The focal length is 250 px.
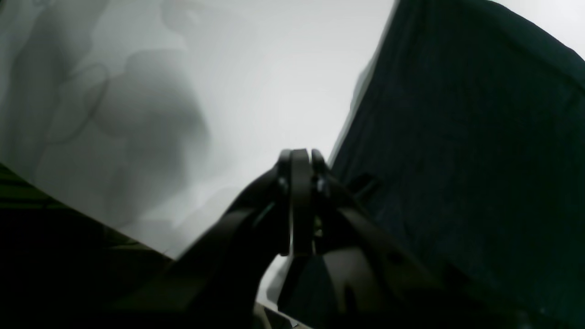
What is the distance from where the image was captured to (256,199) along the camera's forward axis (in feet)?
0.273

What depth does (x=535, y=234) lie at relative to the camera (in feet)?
0.695

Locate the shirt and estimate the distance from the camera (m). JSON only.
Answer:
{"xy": [457, 137], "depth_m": 0.223}

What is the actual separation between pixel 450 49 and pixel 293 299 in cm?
26.5

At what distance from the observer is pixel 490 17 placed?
234mm

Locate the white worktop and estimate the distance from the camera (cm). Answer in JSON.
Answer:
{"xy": [251, 68], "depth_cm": 22.6}

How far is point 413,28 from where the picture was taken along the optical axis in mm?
230

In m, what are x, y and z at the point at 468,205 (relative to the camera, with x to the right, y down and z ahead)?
(0.152, 0.034, 0.219)

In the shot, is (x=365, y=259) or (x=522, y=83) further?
(x=522, y=83)

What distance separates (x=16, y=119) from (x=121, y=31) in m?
0.120

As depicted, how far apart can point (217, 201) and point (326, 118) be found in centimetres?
11.7

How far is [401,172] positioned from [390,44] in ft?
0.386

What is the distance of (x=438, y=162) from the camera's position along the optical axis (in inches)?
8.73

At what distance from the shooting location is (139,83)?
227 mm

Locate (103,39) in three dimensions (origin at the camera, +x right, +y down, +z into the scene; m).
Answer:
(-0.186, -0.122, 0.235)

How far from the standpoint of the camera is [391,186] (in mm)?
218

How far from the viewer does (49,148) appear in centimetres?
22.2
